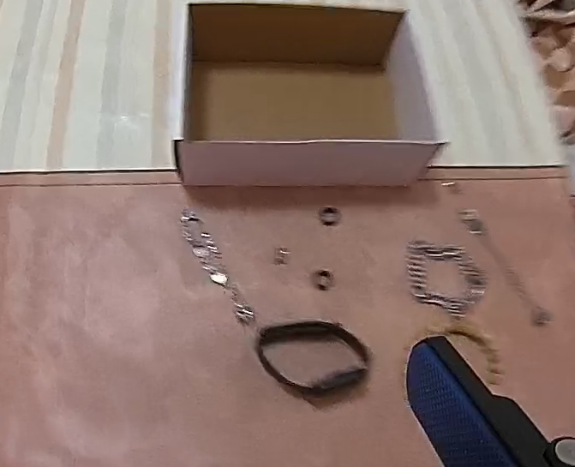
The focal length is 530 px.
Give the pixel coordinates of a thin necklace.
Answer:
(502, 266)

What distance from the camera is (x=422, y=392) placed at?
0.113 metres

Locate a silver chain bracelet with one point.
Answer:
(444, 276)

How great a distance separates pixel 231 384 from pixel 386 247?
0.149 meters

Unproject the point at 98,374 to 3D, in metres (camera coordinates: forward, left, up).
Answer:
(0.328, 0.123, -0.097)

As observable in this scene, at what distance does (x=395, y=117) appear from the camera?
0.419 m

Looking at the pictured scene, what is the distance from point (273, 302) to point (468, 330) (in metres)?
0.148

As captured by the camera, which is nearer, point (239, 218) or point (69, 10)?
point (239, 218)

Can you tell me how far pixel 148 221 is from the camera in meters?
0.369

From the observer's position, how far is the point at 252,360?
1.140 ft

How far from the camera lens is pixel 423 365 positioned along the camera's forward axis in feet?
0.368

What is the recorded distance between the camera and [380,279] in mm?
379

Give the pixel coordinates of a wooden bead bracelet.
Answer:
[479, 340]

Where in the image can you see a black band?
(311, 357)

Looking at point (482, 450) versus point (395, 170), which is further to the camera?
point (395, 170)

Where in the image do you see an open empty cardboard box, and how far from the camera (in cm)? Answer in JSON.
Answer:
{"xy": [305, 86], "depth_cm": 42.3}

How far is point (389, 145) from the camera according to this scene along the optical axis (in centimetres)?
34.2

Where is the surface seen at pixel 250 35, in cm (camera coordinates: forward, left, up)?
(39.7, 2.6, 15.6)

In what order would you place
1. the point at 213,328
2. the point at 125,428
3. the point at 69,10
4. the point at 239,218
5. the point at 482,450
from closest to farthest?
the point at 482,450
the point at 125,428
the point at 213,328
the point at 239,218
the point at 69,10

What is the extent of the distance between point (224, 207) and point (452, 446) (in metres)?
0.301

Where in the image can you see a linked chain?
(215, 266)

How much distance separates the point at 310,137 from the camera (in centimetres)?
40.8

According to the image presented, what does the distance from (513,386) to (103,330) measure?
30.4 centimetres
